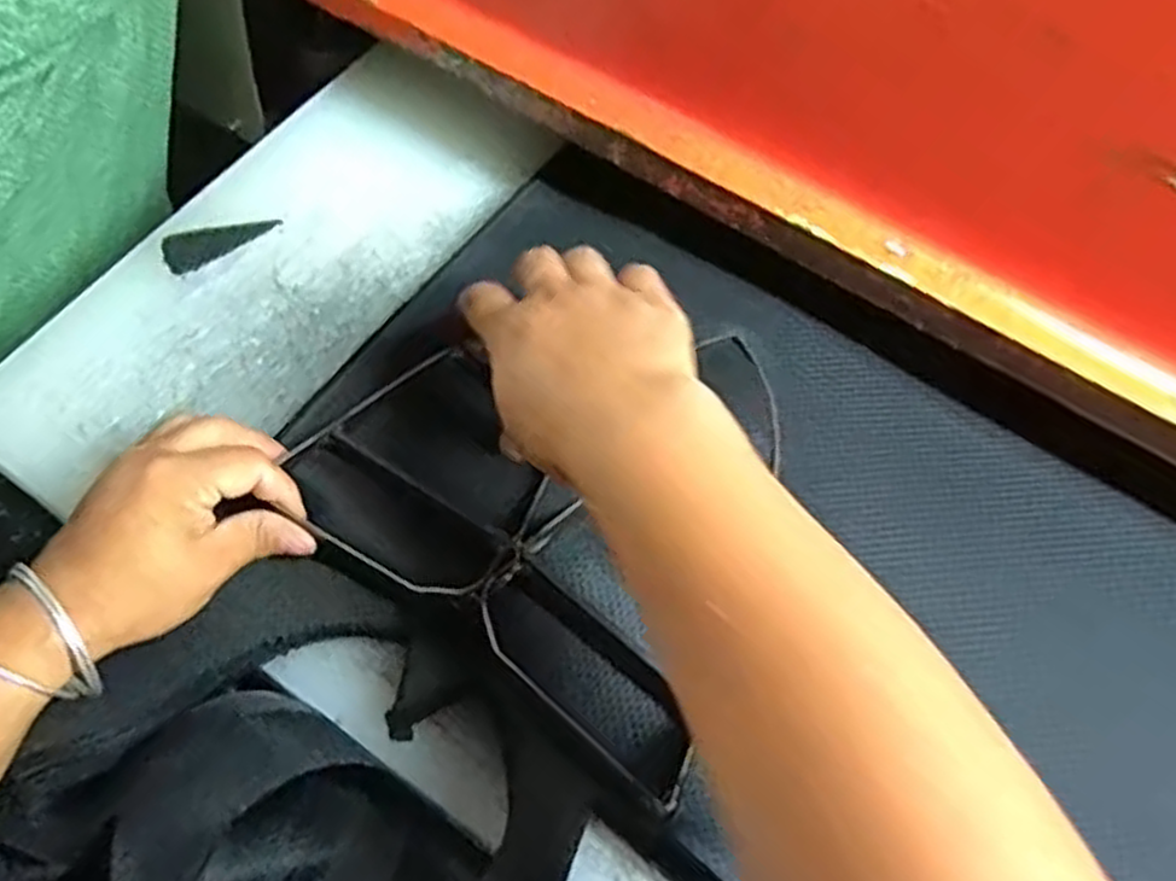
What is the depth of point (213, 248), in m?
0.545
